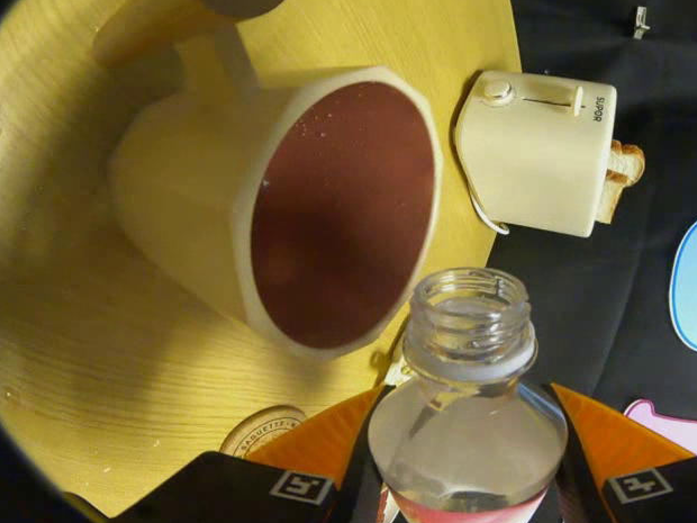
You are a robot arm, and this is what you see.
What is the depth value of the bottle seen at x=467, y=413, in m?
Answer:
Roughly 0.091 m
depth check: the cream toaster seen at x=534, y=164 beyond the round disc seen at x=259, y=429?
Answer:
Yes
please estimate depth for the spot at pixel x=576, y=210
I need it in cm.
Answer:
Roughly 33.7 cm
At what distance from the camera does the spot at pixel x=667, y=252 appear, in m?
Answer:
Roughly 0.444 m
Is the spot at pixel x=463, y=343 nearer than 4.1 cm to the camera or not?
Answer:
No
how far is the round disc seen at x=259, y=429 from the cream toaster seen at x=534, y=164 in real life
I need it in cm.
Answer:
Roughly 34.2 cm
